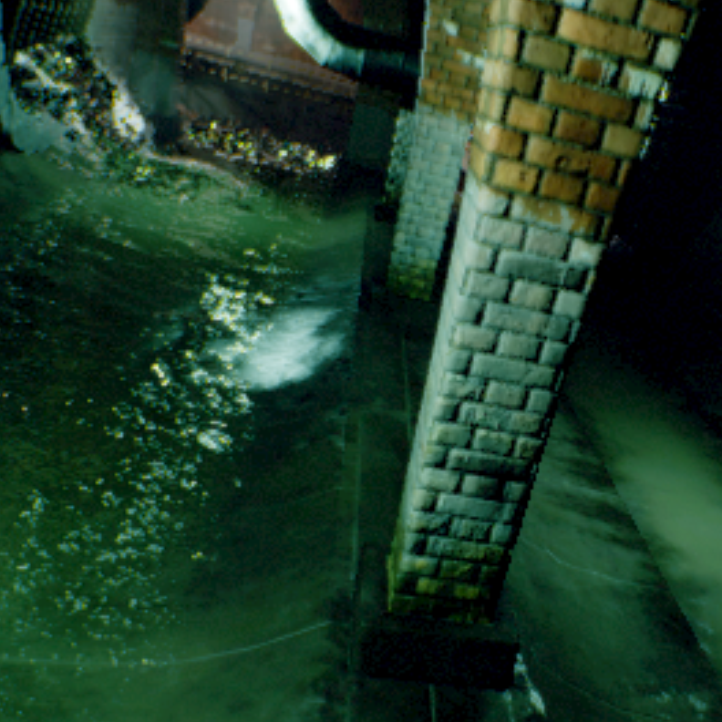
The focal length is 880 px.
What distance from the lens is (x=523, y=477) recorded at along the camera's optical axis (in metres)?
3.17

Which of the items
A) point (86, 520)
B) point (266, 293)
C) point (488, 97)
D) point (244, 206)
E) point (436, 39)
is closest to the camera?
point (488, 97)

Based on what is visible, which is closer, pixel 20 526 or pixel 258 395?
pixel 20 526

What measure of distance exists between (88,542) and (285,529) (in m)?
0.94

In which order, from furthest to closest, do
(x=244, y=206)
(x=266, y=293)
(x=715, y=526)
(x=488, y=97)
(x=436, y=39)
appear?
(x=244, y=206) > (x=266, y=293) > (x=436, y=39) > (x=715, y=526) > (x=488, y=97)

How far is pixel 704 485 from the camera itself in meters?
7.02

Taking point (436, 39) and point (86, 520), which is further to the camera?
point (436, 39)

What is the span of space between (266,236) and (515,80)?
31.0ft

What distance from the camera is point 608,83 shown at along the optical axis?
2681 mm

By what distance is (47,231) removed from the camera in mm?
9942

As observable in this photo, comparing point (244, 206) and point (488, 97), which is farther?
point (244, 206)

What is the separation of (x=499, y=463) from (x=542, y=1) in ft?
5.02

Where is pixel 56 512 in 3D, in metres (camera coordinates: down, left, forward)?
(0.84, 1.58, 5.04)

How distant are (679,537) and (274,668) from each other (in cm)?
366

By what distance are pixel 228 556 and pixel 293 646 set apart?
0.98 meters

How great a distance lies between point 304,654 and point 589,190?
2.09 meters

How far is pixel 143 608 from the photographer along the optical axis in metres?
4.08

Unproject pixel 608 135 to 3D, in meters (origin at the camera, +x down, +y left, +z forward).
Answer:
(-0.71, -0.80, 2.74)

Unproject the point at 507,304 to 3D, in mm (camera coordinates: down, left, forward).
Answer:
(-185, -511, 2952)

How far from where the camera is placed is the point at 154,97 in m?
17.2

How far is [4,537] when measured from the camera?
4.75m

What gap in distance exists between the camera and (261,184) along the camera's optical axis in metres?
16.4

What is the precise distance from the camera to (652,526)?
6.10m
